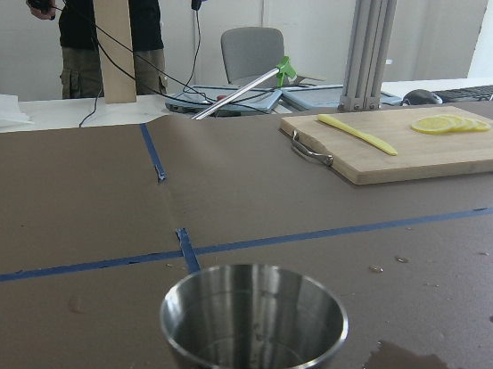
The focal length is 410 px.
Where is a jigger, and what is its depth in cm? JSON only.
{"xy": [254, 332], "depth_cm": 21.3}
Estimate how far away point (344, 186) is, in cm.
47.2
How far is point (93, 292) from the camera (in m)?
0.310
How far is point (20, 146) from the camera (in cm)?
59.7
